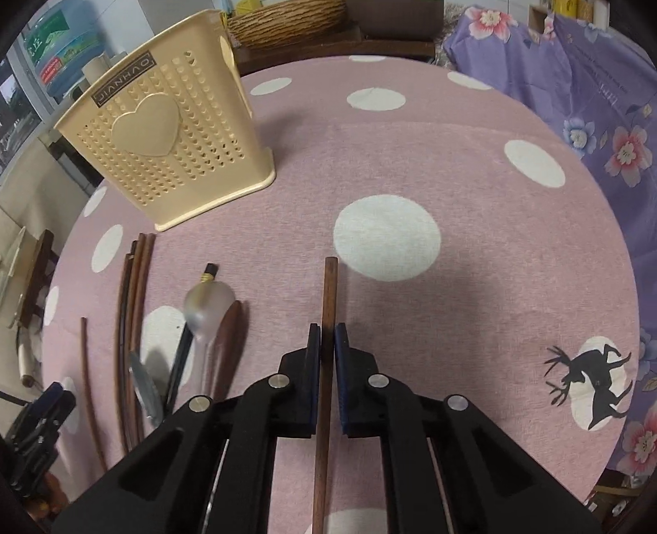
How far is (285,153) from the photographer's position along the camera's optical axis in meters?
0.229

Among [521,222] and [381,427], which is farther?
[521,222]

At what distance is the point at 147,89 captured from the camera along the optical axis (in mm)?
102

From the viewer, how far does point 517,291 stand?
12.9 cm

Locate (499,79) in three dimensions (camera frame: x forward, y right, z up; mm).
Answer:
(364, 387, 422)

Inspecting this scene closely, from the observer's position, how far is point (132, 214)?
24.7 cm

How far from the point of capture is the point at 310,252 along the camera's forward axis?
0.170 m

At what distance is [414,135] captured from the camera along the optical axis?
0.212 m

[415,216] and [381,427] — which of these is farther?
[415,216]

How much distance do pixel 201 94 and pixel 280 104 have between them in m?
0.199

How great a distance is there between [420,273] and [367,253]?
0.036m

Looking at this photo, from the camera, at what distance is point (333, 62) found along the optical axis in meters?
0.351

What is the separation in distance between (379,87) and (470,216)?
23.0cm

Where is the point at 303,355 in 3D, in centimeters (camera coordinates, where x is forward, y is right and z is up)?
(9.3, -0.9, -3.3)

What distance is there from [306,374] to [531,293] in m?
0.146

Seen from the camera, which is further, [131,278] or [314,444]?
[131,278]

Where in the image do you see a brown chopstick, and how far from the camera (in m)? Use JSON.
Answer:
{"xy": [329, 288], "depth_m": 0.151}

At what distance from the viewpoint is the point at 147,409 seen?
0.388 feet
